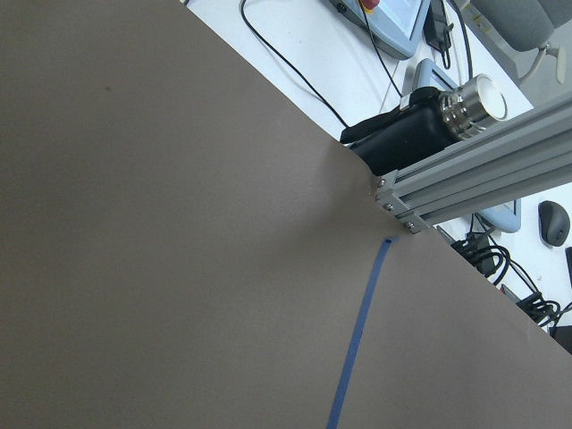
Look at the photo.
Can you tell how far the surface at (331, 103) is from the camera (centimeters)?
60.4 centimeters
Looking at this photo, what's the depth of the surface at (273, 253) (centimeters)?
34.1 centimeters
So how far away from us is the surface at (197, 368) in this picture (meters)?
0.277 meters
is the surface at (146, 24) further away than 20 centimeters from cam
yes
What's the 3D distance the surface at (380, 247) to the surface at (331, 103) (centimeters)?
27.2 centimeters
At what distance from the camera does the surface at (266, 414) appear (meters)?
0.296 meters
